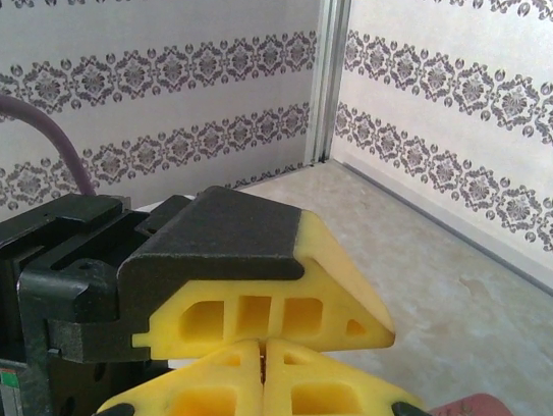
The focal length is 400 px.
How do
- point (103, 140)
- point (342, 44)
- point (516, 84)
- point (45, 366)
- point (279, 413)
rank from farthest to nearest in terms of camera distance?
point (342, 44) > point (103, 140) > point (516, 84) > point (45, 366) > point (279, 413)

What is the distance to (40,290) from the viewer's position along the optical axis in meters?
0.078

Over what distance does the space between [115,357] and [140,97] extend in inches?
22.91

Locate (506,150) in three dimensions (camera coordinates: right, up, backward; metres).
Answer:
(0.314, 0.079, -0.559)

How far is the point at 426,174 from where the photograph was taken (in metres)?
0.678

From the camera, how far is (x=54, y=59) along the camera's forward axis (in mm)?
510

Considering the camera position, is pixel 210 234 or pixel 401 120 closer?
pixel 210 234

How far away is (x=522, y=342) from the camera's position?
0.469 metres

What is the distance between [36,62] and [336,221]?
48.0 centimetres

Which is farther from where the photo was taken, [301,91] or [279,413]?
[301,91]

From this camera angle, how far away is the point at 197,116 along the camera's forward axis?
0.676 m

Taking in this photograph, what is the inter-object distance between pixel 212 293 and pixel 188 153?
2.107ft

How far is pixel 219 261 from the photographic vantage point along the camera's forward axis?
0.270 feet

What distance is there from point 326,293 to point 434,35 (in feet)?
2.022

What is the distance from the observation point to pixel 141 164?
2.157 ft

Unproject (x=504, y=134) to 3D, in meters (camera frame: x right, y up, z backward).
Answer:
(0.309, 0.100, -0.556)

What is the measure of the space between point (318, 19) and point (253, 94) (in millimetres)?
177

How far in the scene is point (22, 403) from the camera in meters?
0.087

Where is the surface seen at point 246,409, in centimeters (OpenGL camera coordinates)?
(-0.5, -3.2, -6.3)

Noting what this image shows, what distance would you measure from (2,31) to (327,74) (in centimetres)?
52.4

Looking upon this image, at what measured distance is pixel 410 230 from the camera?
63.5 centimetres

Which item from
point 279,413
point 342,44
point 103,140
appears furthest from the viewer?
point 342,44

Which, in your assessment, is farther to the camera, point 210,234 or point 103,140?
point 103,140
